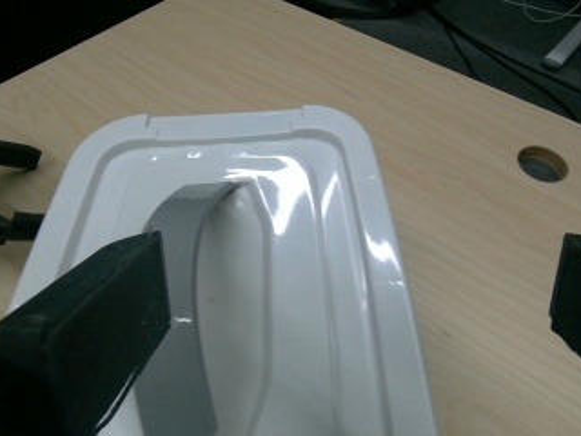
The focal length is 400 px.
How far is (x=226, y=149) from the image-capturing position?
9.20 inches

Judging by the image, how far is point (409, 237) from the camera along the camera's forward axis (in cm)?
33.8

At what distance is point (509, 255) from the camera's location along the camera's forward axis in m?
0.322

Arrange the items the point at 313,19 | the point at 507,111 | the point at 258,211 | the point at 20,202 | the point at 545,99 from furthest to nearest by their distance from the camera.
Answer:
the point at 545,99, the point at 313,19, the point at 507,111, the point at 20,202, the point at 258,211

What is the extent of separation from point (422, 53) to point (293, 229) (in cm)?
159.6

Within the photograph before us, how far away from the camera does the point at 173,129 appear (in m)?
0.238

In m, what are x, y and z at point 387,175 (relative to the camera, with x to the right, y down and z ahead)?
(0.095, -0.042, 0.379)

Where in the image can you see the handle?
[184, 300]

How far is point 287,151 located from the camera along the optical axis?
228 mm

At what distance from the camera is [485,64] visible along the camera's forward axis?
1496 millimetres

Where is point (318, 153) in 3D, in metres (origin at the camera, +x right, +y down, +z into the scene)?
(0.016, -0.037, 0.225)

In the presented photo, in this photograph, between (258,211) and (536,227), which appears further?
(536,227)

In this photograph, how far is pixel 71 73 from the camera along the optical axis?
1.630ft

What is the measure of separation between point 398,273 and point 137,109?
0.380 meters

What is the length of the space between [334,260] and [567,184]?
12.05 inches

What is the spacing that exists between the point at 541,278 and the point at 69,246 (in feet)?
1.095

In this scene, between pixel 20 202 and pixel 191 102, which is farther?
pixel 191 102

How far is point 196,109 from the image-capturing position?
17.60 inches
